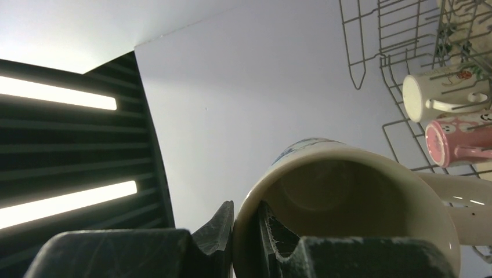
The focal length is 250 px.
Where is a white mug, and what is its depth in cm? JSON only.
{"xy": [445, 91], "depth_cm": 46.3}
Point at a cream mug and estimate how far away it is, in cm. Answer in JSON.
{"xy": [337, 191], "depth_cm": 19.6}
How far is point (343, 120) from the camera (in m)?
0.719
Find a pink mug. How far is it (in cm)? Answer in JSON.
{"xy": [458, 134], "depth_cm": 40.9}
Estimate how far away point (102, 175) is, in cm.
250.7
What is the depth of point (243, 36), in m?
0.786
